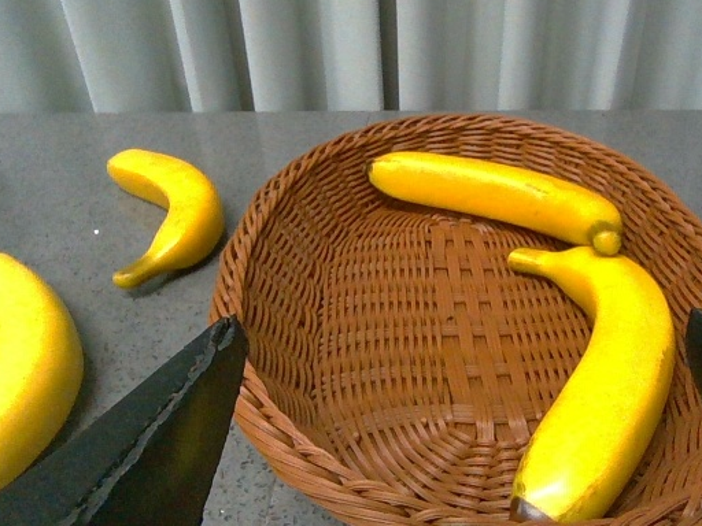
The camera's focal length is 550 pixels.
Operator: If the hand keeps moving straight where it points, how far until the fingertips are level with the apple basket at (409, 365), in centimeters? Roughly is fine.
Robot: Roughly 13cm ahead of the tips.
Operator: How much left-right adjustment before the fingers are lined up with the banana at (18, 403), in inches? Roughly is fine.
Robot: Best guess: 7in left.
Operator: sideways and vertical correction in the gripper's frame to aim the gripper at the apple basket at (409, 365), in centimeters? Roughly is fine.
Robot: Go 1cm left and 15cm down.
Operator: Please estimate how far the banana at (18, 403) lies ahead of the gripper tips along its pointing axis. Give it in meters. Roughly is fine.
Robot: About 0.08m.
